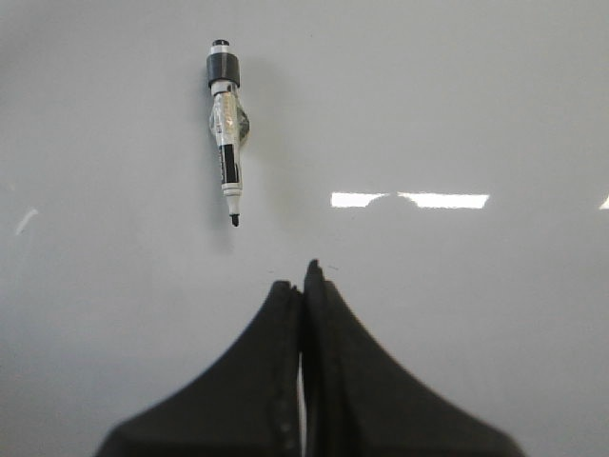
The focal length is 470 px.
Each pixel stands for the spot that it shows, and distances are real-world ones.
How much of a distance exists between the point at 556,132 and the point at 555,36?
0.08m

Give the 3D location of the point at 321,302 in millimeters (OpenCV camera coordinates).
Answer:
(4, 22, 107)

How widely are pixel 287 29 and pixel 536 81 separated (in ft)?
0.67

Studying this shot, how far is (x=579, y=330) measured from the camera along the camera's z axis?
1.155 ft

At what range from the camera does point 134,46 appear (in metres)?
0.38

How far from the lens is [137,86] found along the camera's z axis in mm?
372

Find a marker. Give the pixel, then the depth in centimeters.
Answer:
(226, 129), 34.0 centimeters

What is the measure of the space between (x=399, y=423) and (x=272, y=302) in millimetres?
54

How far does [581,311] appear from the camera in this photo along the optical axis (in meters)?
0.35

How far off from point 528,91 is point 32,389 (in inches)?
17.61

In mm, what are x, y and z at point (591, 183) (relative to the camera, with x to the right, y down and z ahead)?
(222, -19, 366)

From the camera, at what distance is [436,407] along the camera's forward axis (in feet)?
0.22

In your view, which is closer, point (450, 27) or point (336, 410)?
point (336, 410)

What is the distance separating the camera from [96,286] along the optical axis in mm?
358

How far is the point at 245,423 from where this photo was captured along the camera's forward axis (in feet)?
0.20

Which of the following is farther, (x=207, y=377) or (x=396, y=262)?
(x=396, y=262)

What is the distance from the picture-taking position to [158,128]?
368 millimetres

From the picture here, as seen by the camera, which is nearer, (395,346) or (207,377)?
(207,377)
